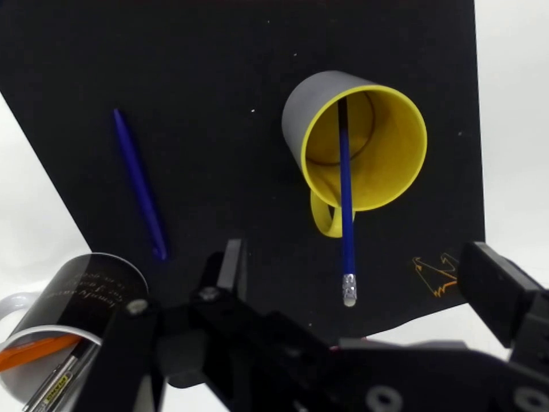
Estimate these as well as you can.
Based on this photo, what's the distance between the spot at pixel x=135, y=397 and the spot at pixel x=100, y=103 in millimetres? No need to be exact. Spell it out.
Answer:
Two hundred eighty-one millimetres
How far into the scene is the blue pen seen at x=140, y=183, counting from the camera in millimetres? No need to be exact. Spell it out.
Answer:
Three hundred thirty millimetres
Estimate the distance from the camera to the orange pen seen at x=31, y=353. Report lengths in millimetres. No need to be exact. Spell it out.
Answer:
Two hundred ninety-one millimetres
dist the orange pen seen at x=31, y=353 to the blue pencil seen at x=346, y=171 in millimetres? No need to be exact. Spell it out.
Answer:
Two hundred sixty-six millimetres
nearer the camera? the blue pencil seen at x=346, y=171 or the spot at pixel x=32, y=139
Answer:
The blue pencil seen at x=346, y=171
